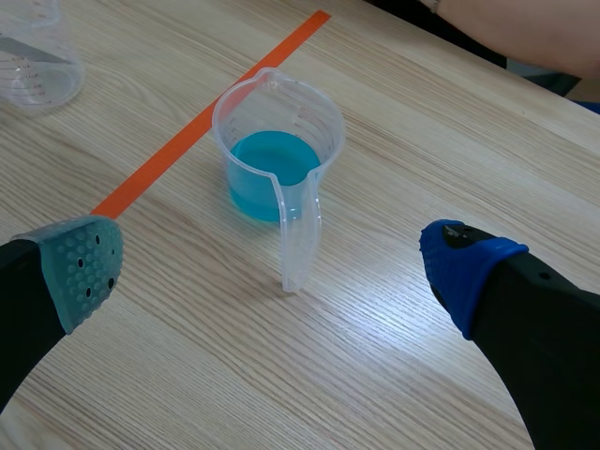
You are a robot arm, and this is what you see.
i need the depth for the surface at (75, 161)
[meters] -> 0.317m.
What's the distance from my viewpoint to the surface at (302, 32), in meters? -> The depth is 0.446m.
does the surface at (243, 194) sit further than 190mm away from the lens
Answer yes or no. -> yes
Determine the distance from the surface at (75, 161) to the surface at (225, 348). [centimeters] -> Looks like 21.0cm.
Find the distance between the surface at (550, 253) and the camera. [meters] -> The surface at (550, 253) sits about 0.344m away.
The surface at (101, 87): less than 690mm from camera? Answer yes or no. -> yes
